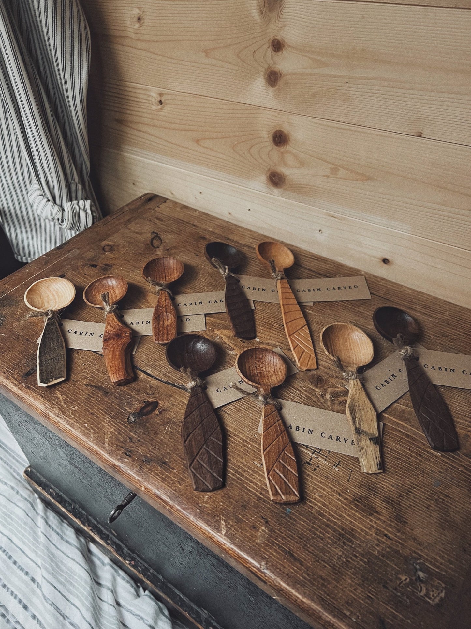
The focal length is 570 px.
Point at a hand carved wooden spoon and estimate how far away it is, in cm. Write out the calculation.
Position in the image: (198, 412)
Edge pixels: (188, 334), (208, 490)
Size in pixels = sqrt((208 - 188)^2 + (490 - 334)^2) = 157 px
True size: about 12.5 cm
Depth = focal length * true size / size in pixels = 570 * 12.5 / 157 = 45.4 cm
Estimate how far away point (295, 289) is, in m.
0.583
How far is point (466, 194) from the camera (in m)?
0.512
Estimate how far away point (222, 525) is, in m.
0.405
